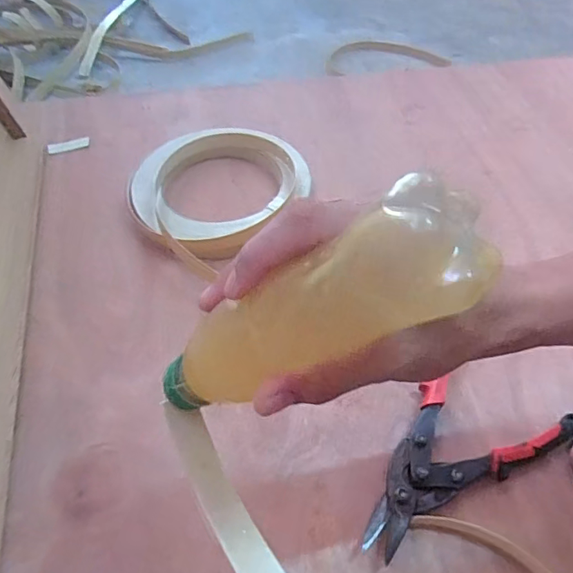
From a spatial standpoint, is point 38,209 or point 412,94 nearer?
point 38,209

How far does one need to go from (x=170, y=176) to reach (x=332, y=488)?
0.437m

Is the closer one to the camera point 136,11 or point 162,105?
point 162,105

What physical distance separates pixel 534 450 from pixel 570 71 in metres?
0.746

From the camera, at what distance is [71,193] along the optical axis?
0.653m

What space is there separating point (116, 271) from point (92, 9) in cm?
86.3

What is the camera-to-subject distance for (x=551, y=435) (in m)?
0.453

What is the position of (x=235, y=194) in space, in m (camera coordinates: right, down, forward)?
(-0.069, -0.125, 0.681)

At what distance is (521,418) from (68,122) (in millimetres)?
704

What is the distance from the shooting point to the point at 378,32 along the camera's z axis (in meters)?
1.102

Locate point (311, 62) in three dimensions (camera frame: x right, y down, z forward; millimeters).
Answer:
(53, -471, 1054)

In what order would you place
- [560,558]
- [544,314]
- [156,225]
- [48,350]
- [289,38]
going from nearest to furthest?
[544,314]
[560,558]
[48,350]
[156,225]
[289,38]

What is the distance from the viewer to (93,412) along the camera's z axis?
1.555 feet

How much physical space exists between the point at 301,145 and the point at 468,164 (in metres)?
0.236

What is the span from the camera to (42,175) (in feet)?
2.231

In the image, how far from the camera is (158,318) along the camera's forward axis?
54.0 centimetres

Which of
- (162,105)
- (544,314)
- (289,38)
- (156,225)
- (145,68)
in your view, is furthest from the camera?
(289,38)

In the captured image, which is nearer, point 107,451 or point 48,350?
point 107,451

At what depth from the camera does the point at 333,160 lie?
0.724 metres

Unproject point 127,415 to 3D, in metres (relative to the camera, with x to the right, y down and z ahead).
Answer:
(-0.150, 0.121, 0.472)

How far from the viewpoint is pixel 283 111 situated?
2.519 ft

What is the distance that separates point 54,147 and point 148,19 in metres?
0.575

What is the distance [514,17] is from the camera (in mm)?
1199
